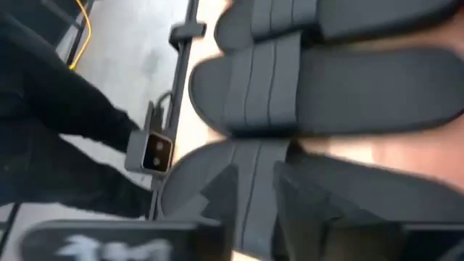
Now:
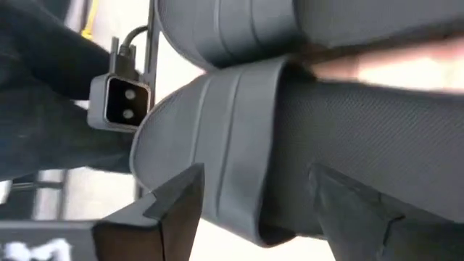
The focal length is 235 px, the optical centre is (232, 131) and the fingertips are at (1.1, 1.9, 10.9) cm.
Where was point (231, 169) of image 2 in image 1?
[250, 209]
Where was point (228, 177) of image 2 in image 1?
[250, 214]
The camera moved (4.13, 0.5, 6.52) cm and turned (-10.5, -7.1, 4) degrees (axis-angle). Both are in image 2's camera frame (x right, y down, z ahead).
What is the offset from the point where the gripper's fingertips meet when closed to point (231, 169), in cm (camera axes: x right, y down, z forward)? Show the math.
Same point in image 1: (250, 209)
Lens distortion: small
Corrected for the turn = (250, 209) rotated by (10.5, 7.1, -4) degrees = (282, 162)
Disparity in x = 282 - 231 = 51 px
Pixels from centre = 282 - 232 = 50 px
Depth = (focal length * move right - pixels from centre * move ahead) / disparity = (235 * 4.13 - 50 * 6.52) / 51 = (970.55 - 326) / 51 = 644.55 / 51 = 12.6 cm
Right of the camera = (x - centre x) * depth / focal length = (231 - 232) * 12.6 / 235 = -0.1 cm
Down from the camera = (y - centre y) * depth / focal length = (169 - 131) * 12.6 / 235 = 2.0 cm
Offset = (right, down, depth) - fingertips = (-0.1, 2.0, 12.6) - (1.1, 1.9, 10.9) = (-1.2, 0.1, 1.7) cm
Between the fingers? no
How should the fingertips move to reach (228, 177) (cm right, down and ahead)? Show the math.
Same point in image 1: (250, 214)
Lens distortion: small
Corrected for the turn = (250, 214) rotated by (10.5, 7.1, -4) degrees = (282, 167)
Disparity in x = 282 - 228 = 54 px
Pixels from centre = 282 - 232 = 50 px
Depth = (focal length * move right - pixels from centre * move ahead) / disparity = (235 * 4.13 - 50 * 6.52) / 54 = (970.55 - 326) / 54 = 644.55 / 54 = 11.9 cm
Right of the camera = (x - centre x) * depth / focal length = (228 - 232) * 11.9 / 235 = -0.2 cm
Down from the camera = (y - centre y) * depth / focal length = (177 - 131) * 11.9 / 235 = 2.3 cm
Offset = (right, down, depth) - fingertips = (-0.2, 2.3, 11.9) - (1.1, 1.9, 10.9) = (-1.3, 0.4, 1.0) cm
Between the fingers? maybe
